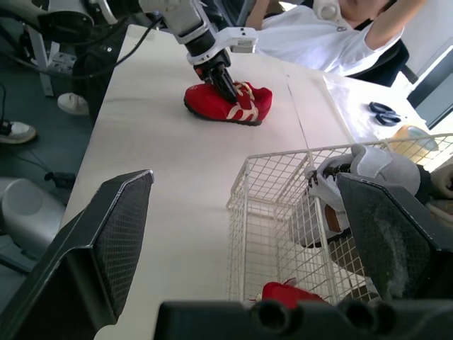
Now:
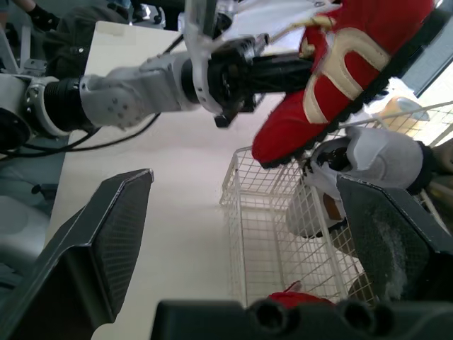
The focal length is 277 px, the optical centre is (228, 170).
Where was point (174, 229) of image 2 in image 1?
[182, 224]
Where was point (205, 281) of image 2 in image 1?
[206, 276]
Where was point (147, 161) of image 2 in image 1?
[163, 159]
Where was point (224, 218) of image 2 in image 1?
[229, 220]
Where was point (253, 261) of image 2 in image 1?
[253, 263]
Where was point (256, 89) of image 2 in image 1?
moved
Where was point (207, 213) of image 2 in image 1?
[214, 214]
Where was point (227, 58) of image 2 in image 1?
moved
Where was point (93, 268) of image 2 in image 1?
on the gripper
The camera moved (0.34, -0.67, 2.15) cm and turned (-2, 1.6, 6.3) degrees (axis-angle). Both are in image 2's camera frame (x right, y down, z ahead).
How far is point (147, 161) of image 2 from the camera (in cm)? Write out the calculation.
Match in image 1: (163, 159)
Lens distortion: small
With the camera's turn undone = (163, 159) rotated by (2, -1.6, -6.3) degrees = (153, 157)
Parallax in x = 153 - 147 = 6 px, too small to triangulate
Depth ≈ 39.0 cm
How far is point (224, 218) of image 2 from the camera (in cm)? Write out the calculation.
Match in image 1: (229, 220)
Lens distortion: small
With the camera's turn undone = (229, 220) rotated by (2, -1.6, -6.3) degrees = (226, 210)
Parallax in y = 210 - 218 = -8 px, too small to triangulate
Depth ≈ 36.1 cm
